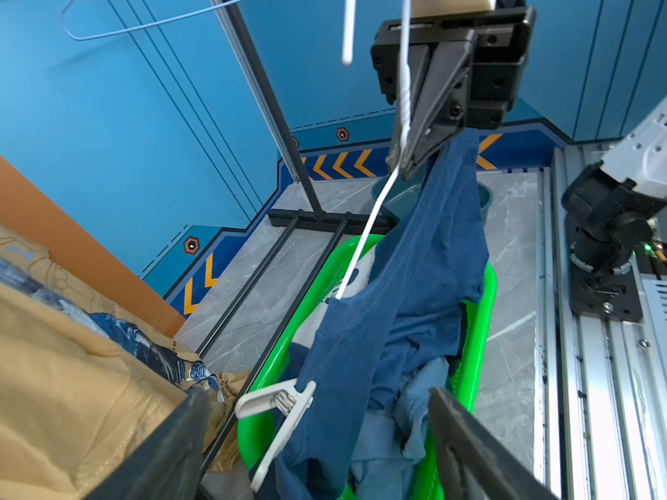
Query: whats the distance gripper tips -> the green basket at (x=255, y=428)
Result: 33.8 centimeters
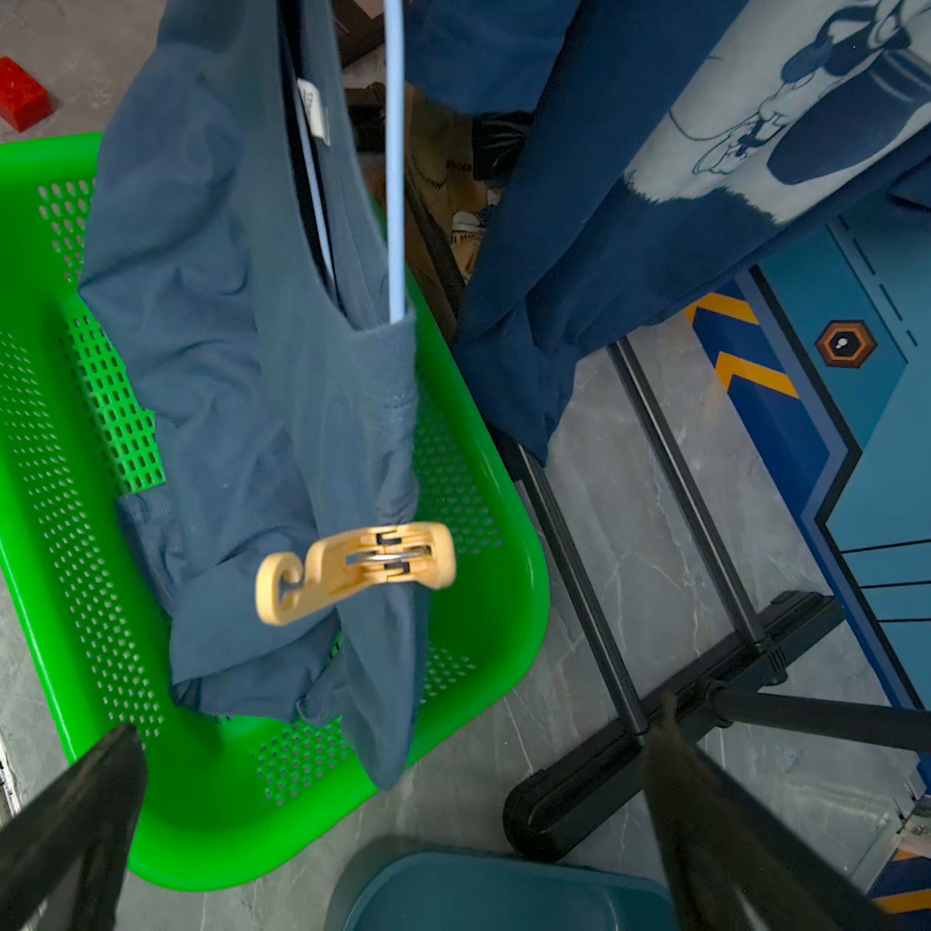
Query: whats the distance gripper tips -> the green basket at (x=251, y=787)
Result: 23.2 centimeters
